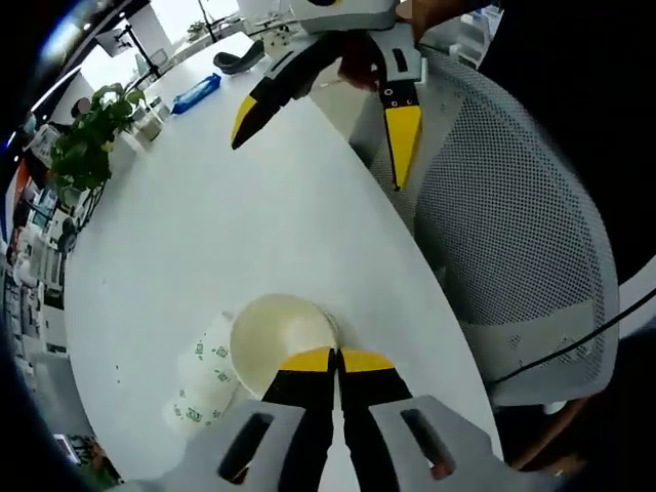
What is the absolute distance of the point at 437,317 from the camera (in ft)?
0.698

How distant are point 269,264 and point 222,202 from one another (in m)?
0.133

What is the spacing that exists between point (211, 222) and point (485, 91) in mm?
384

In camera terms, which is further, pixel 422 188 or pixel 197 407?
pixel 422 188

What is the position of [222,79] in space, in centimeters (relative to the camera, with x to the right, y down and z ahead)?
(-36.1, -54.3, 48.3)

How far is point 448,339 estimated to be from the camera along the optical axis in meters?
0.202

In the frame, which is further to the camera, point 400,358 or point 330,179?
point 330,179

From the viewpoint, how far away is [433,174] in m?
0.257

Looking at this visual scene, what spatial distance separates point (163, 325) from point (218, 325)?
0.163 meters

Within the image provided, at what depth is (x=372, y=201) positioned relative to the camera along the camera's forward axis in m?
0.266

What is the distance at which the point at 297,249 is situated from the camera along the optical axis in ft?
0.839

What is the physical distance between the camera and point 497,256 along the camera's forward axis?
0.211 metres

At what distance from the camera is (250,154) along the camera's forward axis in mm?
322

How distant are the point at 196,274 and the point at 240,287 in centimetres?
8.0

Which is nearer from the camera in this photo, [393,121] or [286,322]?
[393,121]

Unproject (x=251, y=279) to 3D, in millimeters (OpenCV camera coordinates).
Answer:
(-100, 41, 250)

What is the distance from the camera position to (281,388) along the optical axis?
67mm

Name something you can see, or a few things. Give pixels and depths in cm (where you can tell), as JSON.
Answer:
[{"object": "grey mesh chair", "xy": [513, 215]}, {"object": "cups", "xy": [277, 333], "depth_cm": 12.7}]
